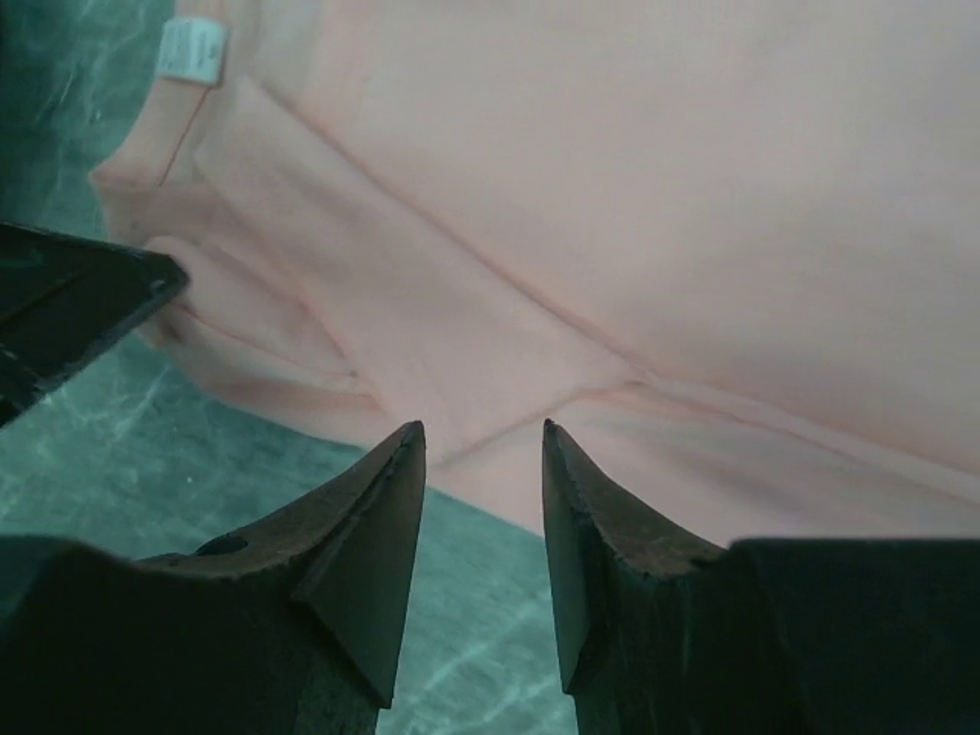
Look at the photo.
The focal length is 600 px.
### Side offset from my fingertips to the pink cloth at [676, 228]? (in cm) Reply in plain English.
Measured sideways from the fingers, the position of the pink cloth at [676, 228] is 7.1 centimetres to the right.

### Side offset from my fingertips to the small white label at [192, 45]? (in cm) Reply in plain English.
Measured sideways from the fingers, the position of the small white label at [192, 45] is 13.1 centimetres to the left.

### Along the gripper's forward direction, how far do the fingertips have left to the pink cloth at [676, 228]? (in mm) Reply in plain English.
Depth-wise, along the approach, the pink cloth at [676, 228] lies in front of the fingers by 107 millimetres.

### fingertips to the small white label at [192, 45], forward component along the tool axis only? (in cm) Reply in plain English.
Counting only the direction the gripper points, the small white label at [192, 45] is ahead of the jaw tips by 19.0 centimetres.

